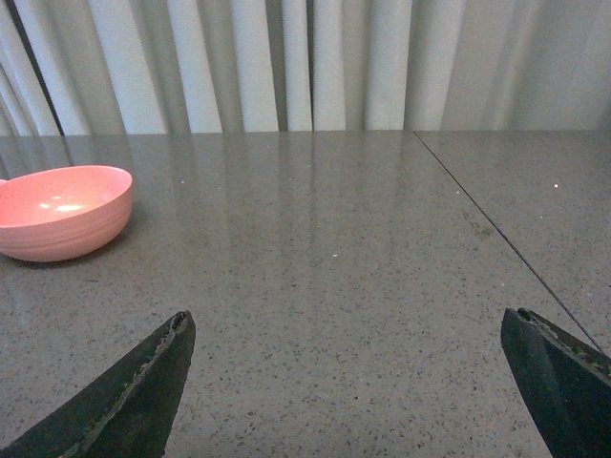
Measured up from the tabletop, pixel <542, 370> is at 13cm.
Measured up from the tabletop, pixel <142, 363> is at 13cm.
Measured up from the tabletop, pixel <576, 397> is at 13cm.
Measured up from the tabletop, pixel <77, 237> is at 3cm.
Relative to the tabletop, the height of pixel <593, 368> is 14cm.
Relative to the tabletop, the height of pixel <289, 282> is 0cm.
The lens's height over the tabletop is 20cm.
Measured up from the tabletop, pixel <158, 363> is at 13cm.
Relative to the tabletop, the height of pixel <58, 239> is 4cm.
